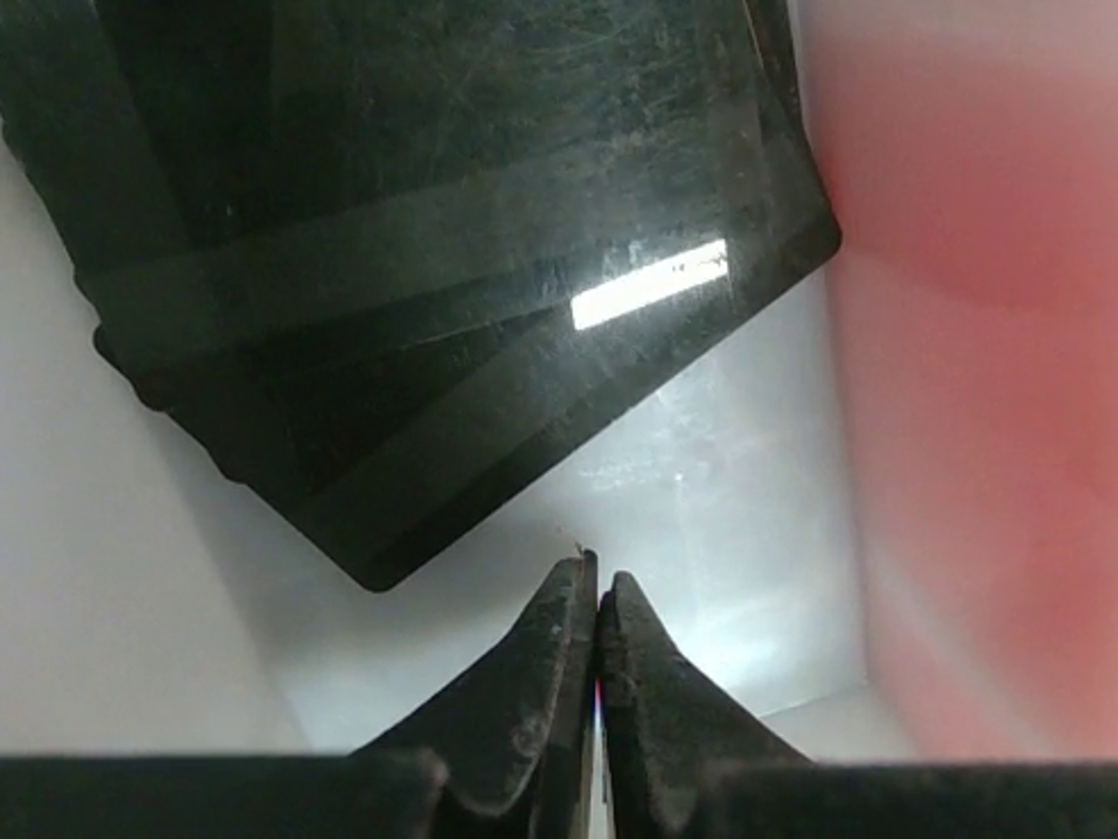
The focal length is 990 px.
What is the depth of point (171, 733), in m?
0.149
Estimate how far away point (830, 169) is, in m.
0.138
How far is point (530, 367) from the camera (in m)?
0.137
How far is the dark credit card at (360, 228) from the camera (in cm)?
12.6
